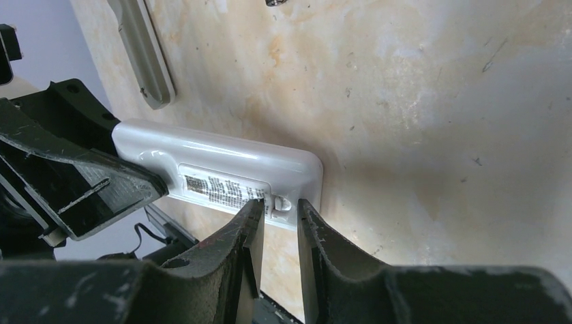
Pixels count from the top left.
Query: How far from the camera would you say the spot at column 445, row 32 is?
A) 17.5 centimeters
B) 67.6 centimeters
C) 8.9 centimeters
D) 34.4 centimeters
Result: C
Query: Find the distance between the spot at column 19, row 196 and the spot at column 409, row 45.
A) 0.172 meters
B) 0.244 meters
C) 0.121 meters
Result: B
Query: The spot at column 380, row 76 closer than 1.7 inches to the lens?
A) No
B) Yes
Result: A
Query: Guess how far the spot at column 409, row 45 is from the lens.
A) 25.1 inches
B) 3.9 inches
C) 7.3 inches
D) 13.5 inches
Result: B
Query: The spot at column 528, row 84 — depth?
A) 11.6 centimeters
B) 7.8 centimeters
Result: B
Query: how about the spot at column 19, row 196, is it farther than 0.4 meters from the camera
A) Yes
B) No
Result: B
